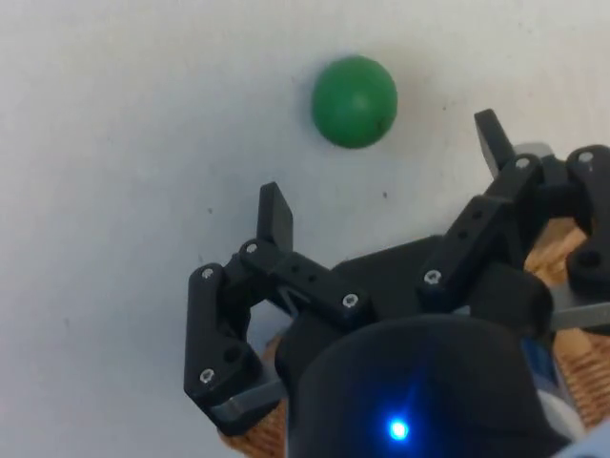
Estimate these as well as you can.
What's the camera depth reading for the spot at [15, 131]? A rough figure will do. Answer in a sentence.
Its depth is about 31 cm.
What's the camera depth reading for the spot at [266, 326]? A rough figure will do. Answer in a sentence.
Its depth is about 41 cm.
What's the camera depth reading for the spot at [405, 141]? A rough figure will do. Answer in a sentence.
Its depth is about 32 cm.
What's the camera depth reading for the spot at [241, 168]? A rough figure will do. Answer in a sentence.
Its depth is about 33 cm.
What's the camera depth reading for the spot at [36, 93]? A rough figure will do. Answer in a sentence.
Its depth is about 30 cm.
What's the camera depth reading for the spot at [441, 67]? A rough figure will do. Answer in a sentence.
Its depth is about 29 cm.
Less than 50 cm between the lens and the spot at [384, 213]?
Yep.
